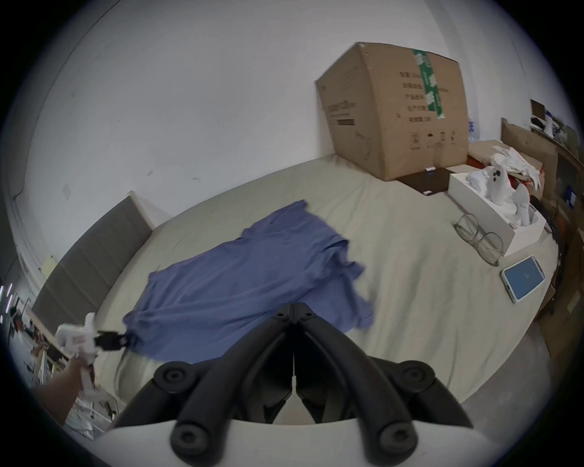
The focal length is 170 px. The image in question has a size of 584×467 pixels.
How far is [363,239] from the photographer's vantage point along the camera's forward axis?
1.165 ft

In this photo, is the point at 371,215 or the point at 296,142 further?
the point at 296,142

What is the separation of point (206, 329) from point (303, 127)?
1.088m

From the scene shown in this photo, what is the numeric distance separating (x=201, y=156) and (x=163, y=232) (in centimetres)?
55.1

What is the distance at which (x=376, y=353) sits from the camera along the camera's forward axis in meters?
0.178

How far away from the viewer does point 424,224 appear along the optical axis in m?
0.324

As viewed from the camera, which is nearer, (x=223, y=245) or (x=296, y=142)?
(x=223, y=245)

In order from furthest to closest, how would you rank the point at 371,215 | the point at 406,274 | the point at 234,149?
the point at 234,149 > the point at 371,215 > the point at 406,274

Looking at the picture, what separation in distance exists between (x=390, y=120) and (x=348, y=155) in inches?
15.53

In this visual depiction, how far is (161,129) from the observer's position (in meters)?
0.782

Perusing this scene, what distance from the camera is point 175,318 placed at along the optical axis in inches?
12.10

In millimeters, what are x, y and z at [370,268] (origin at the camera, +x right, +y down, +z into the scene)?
(145, 64, 292)

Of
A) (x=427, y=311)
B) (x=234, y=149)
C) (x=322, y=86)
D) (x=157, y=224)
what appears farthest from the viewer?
(x=157, y=224)

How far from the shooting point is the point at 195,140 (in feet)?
2.881

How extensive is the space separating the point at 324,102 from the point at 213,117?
26.15 inches

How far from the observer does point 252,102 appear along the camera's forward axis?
80.6cm

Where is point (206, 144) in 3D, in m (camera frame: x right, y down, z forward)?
(-0.538, -0.562, 0.908)

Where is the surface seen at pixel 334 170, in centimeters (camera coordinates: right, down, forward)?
(19.7, -29.3, 75.2)

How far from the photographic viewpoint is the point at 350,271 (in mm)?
296

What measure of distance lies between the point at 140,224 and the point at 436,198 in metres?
1.692

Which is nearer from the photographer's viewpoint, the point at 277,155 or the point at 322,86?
the point at 322,86

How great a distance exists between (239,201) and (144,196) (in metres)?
0.924

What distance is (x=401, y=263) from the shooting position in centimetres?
27.6
